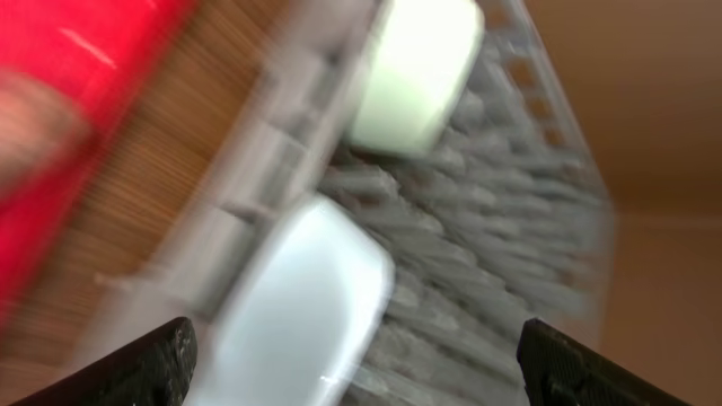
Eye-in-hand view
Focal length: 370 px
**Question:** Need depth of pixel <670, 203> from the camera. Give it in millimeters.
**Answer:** About 650 mm.

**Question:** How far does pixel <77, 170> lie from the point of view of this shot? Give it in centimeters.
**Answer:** About 17.8 cm.

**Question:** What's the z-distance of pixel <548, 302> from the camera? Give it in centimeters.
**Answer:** About 51.1 cm.

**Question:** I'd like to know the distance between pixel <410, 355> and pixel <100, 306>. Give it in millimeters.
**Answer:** About 263 mm.

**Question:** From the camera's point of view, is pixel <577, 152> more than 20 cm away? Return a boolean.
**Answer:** True

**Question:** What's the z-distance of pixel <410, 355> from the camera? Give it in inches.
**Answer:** About 13.9 in.

